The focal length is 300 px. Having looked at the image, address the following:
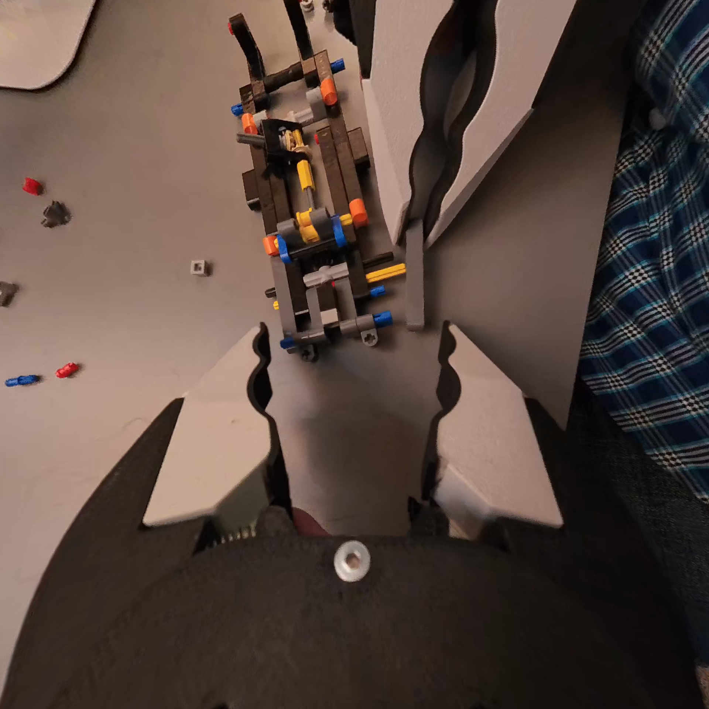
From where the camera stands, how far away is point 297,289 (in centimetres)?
15.2

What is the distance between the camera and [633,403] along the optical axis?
14.5 centimetres

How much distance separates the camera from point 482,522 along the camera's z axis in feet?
0.20

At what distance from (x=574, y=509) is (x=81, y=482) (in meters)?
0.23

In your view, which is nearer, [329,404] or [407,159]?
[407,159]

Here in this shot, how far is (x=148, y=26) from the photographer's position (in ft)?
0.68

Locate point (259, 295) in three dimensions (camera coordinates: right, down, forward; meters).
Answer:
(-0.054, -0.033, 0.168)

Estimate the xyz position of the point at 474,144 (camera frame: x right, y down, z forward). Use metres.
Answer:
(0.047, -0.083, 0.117)

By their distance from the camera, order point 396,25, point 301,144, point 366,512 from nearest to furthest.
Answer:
point 396,25 < point 366,512 < point 301,144

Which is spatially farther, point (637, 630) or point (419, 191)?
point (419, 191)

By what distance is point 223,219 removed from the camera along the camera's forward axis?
17.8 cm

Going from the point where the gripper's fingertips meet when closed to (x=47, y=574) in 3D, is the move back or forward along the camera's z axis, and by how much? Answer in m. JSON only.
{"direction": "back", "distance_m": 0.100}

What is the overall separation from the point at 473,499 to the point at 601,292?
0.524ft

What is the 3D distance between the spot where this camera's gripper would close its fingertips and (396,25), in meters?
0.11

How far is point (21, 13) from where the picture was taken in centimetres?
22.0

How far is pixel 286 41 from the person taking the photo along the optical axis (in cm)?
18.8

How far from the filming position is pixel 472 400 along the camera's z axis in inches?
3.43

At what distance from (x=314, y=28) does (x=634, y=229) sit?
220 millimetres

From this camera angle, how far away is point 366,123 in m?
0.17

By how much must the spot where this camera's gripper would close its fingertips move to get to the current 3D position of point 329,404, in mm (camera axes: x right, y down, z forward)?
(-13, 41, 3)

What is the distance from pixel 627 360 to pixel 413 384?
0.11 m

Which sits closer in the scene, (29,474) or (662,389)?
(662,389)

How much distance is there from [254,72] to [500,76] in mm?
153

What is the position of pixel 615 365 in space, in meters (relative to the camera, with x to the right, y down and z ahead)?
(0.135, 0.005, 0.154)

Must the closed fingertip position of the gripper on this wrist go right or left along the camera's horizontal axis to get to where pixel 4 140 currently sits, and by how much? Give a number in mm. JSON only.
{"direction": "left", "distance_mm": 248}

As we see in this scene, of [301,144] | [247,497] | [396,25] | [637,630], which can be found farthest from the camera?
[301,144]

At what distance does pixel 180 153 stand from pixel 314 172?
90 millimetres
